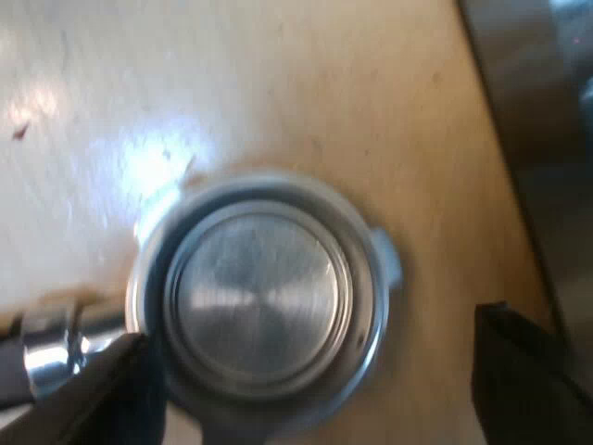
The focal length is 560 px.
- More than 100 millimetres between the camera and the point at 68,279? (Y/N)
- Y
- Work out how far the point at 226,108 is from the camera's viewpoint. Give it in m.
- Around 0.157 metres
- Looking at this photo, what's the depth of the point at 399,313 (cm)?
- Around 17.4 centimetres
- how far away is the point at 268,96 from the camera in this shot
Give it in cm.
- Around 15.8 centimetres
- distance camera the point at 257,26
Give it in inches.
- Around 6.1 inches
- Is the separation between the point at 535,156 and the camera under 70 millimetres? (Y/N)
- N
